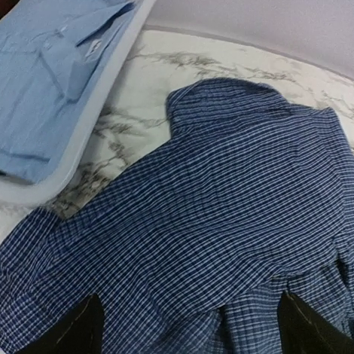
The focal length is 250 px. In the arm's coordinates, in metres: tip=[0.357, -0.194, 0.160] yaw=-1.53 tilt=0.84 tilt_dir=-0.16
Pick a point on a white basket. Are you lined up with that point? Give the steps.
White basket: pixel (90, 132)
Where the gripper would land if lowered vertically: (160, 293)
Gap right in the image ≈ -0.061 m
Gap up in the image ≈ 0.112 m
Image right, in the arm's axes = (cos(yaw), sin(yaw)) = (cos(-1.53), sin(-1.53)) = (0.041, -0.999)
Image up, in the arm's axes = (-sin(yaw), cos(yaw)) = (0.999, 0.041)
Move = gap right * image right + gap up * image up = -0.061 * (0.041, -0.999) + 0.112 * (0.999, 0.041) = (0.109, 0.066) m
Target = tip + move = (0.357, -0.194) + (0.109, 0.066) = (0.466, -0.128) m
Distance to move = sqrt(0.109^2 + 0.066^2) = 0.127 m
Lined up (within 0.02 m)? 0.127 >= 0.02, so no
